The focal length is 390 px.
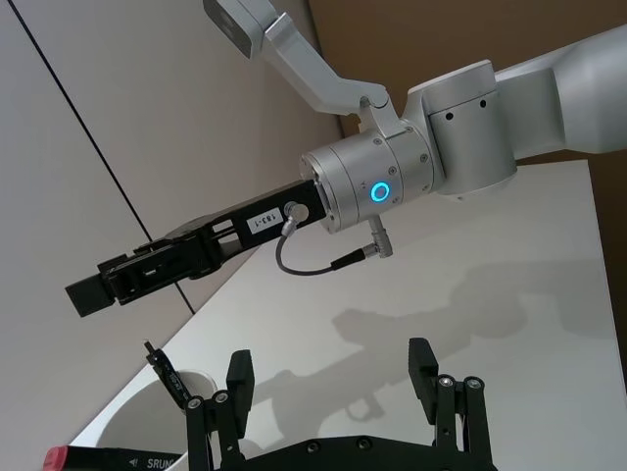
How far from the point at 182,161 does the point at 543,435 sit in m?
0.52

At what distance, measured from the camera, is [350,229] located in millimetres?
669

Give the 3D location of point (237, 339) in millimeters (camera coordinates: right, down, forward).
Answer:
(-100, 139, 493)

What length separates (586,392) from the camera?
1.001ft

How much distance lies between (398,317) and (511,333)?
11.9 cm

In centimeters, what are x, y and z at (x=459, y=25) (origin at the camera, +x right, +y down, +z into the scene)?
(25.9, -36.7, 68.6)

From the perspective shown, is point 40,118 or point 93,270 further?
point 93,270

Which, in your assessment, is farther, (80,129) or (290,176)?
(290,176)

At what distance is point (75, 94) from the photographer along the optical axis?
1.428ft

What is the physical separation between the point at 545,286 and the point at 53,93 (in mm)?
575

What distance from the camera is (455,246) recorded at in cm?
53.4

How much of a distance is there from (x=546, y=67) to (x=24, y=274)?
0.49 metres

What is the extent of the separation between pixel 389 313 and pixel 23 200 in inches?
16.17

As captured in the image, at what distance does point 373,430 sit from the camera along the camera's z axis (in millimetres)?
328

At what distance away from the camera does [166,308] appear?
53.3 centimetres

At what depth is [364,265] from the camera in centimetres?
55.6

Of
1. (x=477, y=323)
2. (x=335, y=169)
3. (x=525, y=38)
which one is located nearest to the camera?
(x=335, y=169)

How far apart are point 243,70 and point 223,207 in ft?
0.81

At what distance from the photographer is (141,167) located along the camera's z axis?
1.660 ft

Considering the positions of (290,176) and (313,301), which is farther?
(290,176)

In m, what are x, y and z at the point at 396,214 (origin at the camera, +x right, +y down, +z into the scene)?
(0.140, -0.027, 0.670)

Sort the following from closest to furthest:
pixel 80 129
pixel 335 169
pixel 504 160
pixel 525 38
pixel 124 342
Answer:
pixel 335 169 < pixel 504 160 < pixel 80 129 < pixel 124 342 < pixel 525 38

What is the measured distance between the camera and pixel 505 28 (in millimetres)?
656
